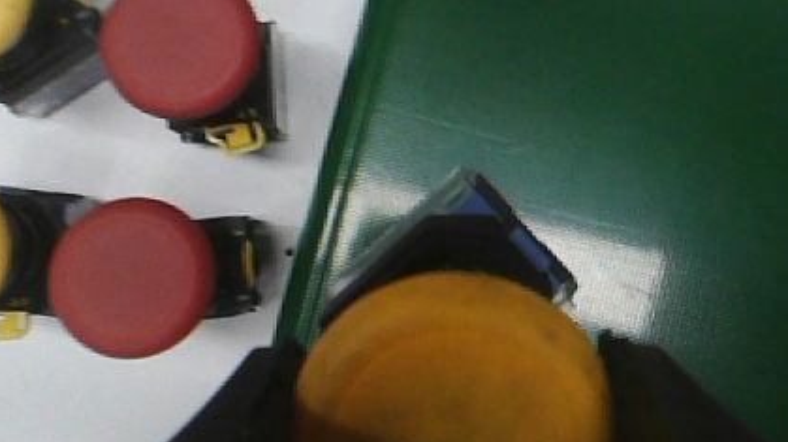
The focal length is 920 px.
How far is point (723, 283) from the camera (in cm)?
22.7
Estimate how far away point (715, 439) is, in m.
0.094
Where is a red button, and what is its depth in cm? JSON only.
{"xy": [134, 266], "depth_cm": 21.8}
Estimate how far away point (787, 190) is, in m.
0.229
